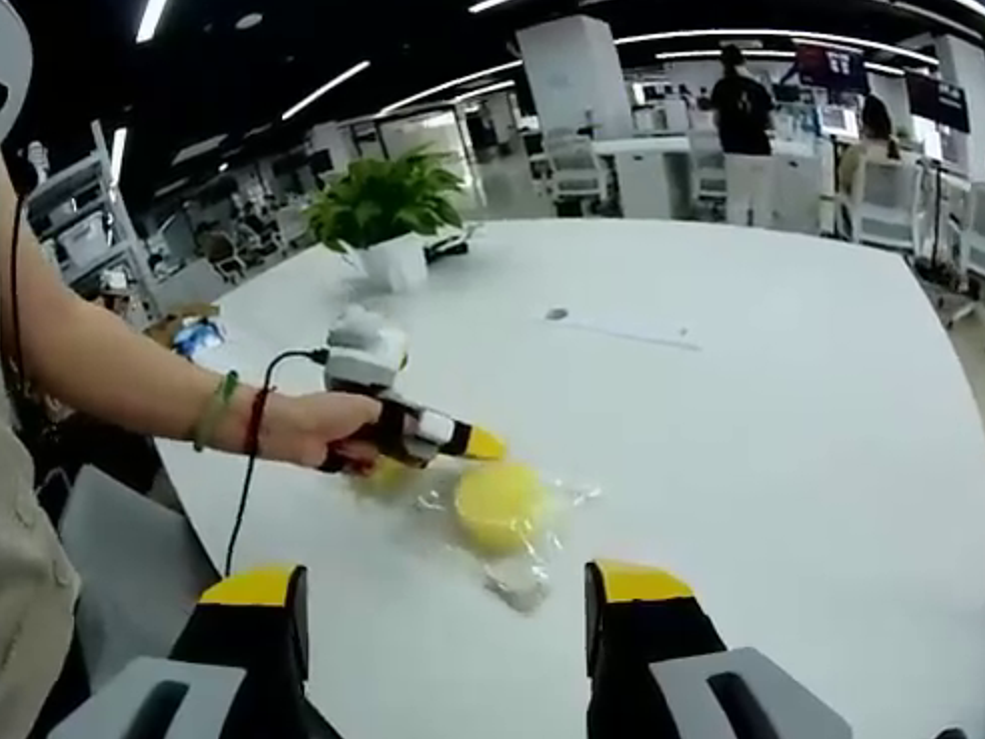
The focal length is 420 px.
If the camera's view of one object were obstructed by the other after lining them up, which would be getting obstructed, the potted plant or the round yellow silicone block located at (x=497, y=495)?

The potted plant

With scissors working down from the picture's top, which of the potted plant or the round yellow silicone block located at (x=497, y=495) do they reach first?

The potted plant

